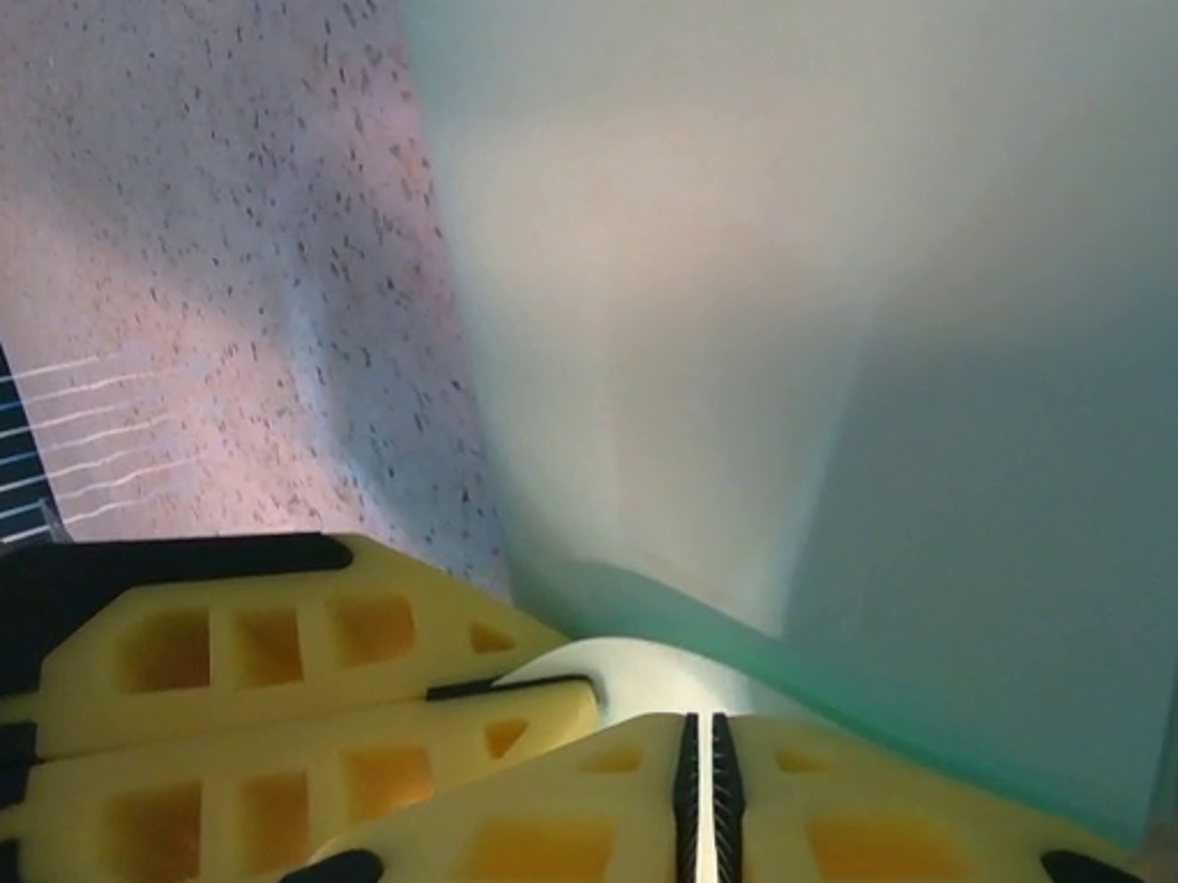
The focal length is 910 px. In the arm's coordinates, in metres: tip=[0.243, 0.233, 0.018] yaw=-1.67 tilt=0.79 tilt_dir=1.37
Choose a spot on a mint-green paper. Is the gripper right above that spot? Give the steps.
Mint-green paper: pixel (844, 169)
Spot straight below the gripper: (786, 699)
Error right in the image ≈ 0.005 m
Error up in the image ≈ 0.059 m
Image right, in the arm's axes = (cos(yaw), sin(yaw)) = (cos(-1.67), sin(-1.67)) = (-0.099, -0.995)
Image up, in the arm's axes = (-sin(yaw), cos(yaw)) = (0.995, -0.099)
Move = error right * image right + error up * image up = 0.005 * (-0.099, -0.995) + 0.059 * (0.995, -0.099) = (0.058, -0.011) m
Goal = tip + move = (0.243, 0.233) + (0.058, -0.011) = (0.301, 0.222) m
Distance to move = sqrt(0.058^2 + (-0.011)^2) = 0.059 m
Lined up (within 0.02 m)? 0.059 >= 0.02, so no
